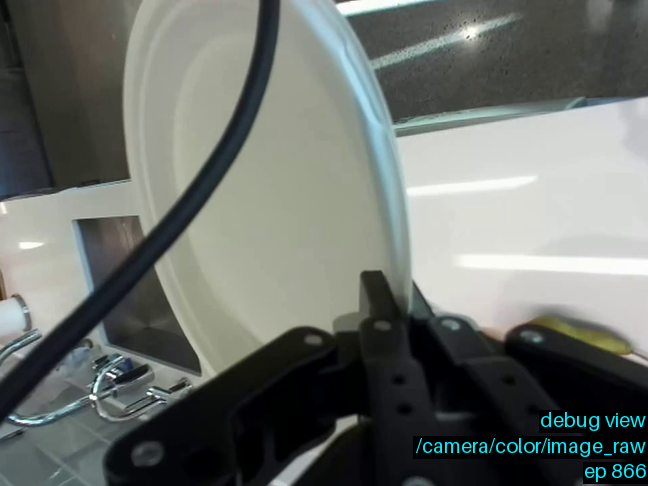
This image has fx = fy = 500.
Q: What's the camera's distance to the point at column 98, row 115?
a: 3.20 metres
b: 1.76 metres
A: a: 3.20 metres
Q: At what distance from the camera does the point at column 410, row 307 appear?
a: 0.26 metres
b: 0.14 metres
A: b: 0.14 metres
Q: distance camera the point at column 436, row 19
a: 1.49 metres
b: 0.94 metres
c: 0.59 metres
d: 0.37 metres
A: a: 1.49 metres
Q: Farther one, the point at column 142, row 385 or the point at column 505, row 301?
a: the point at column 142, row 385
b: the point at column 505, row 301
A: a: the point at column 142, row 385
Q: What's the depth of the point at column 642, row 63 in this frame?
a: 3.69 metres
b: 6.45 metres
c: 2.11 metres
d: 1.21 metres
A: d: 1.21 metres
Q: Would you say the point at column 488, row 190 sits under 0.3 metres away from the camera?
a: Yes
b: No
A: b: No
